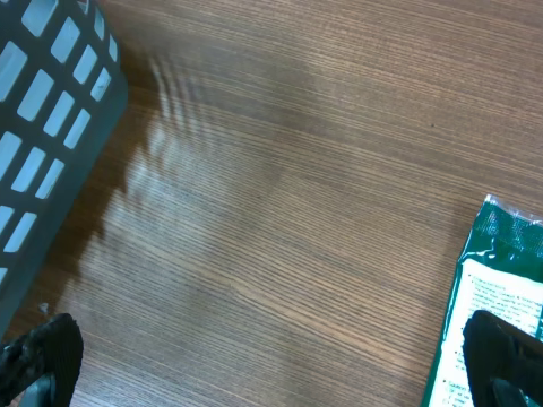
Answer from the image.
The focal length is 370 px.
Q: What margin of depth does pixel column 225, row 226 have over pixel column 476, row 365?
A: by 7.2 inches
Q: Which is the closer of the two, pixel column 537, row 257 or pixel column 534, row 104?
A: It looks like pixel column 537, row 257 is nearer.
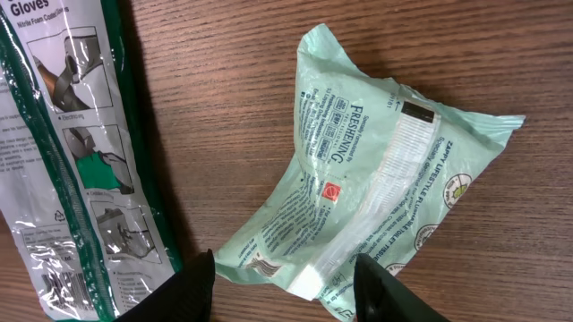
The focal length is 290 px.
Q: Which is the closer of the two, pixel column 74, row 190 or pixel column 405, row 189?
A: It looks like pixel column 405, row 189 is nearer.
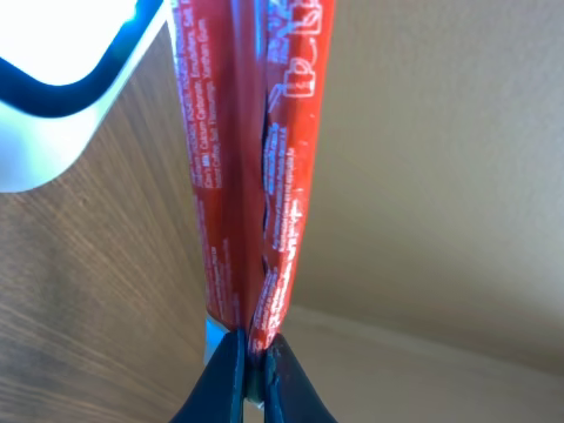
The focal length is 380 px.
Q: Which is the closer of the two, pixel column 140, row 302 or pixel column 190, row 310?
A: It looks like pixel column 140, row 302 is nearer.
